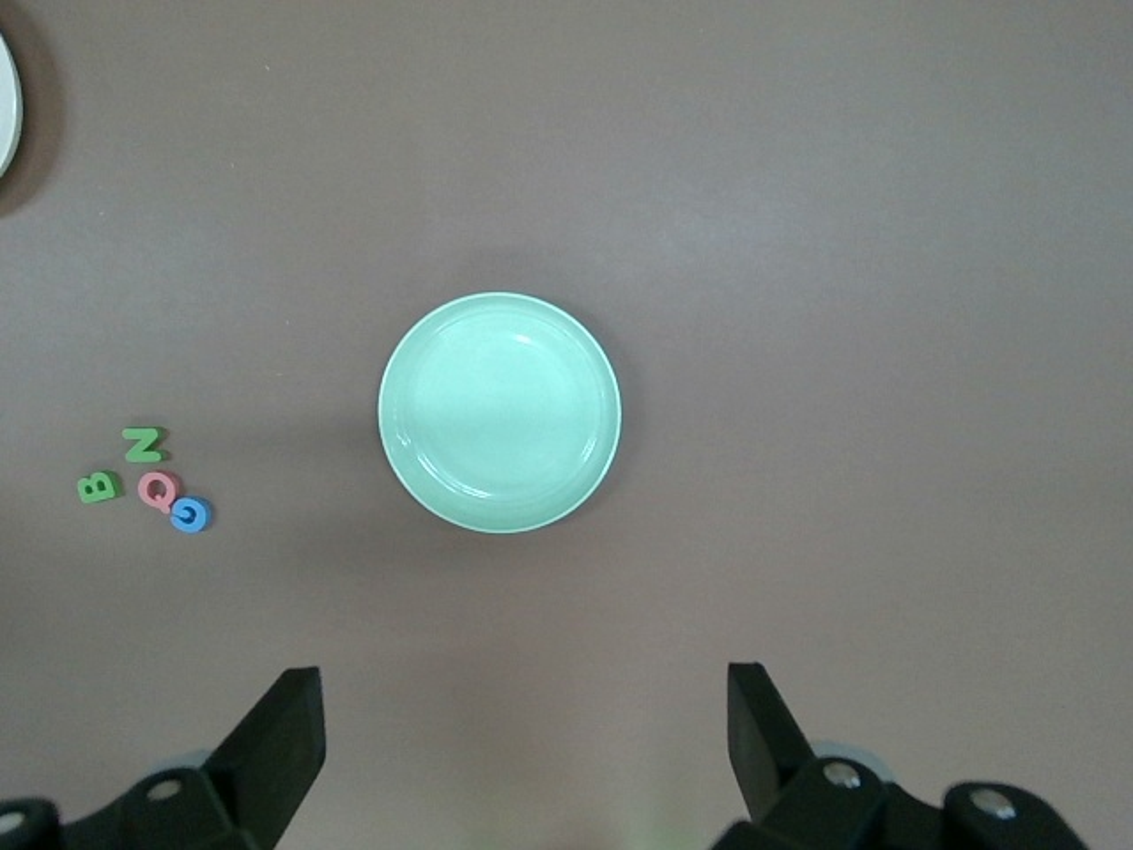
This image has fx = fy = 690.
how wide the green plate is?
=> That'd be about 19.9 centimetres.
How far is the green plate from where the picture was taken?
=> Approximately 58.0 centimetres.
